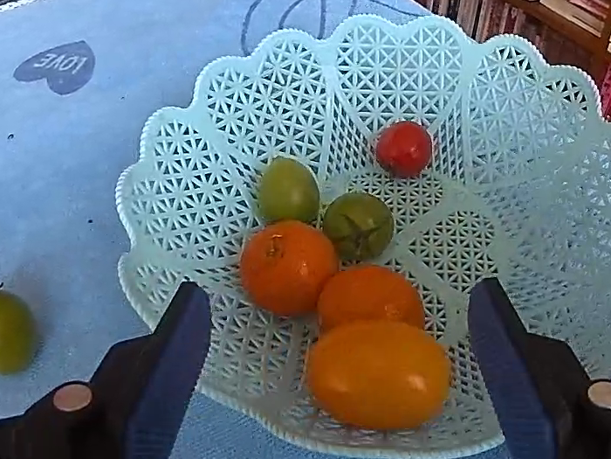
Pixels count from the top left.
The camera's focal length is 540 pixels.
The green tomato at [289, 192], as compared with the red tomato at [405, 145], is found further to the left in the image.
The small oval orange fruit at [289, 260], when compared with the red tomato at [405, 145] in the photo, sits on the left.
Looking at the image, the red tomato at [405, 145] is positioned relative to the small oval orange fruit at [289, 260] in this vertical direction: up.
